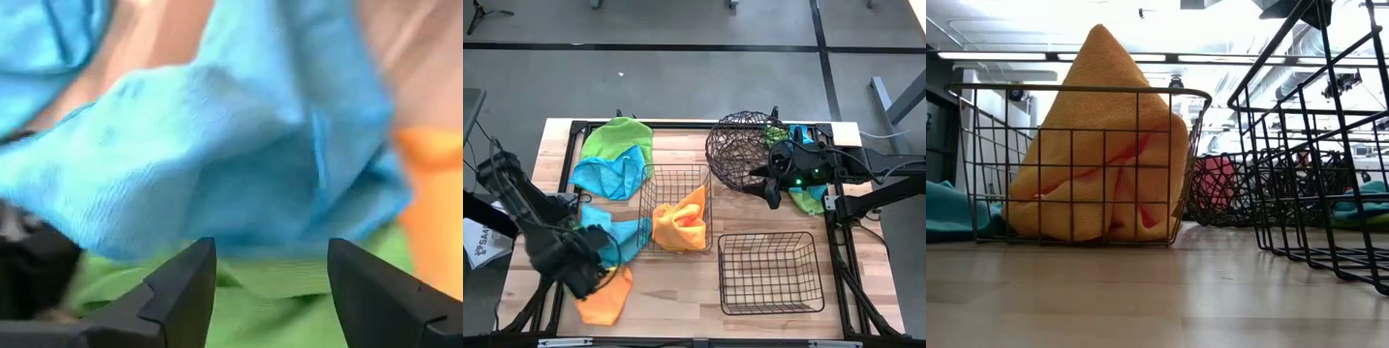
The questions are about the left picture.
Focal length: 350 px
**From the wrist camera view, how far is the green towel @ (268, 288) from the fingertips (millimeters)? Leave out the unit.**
92

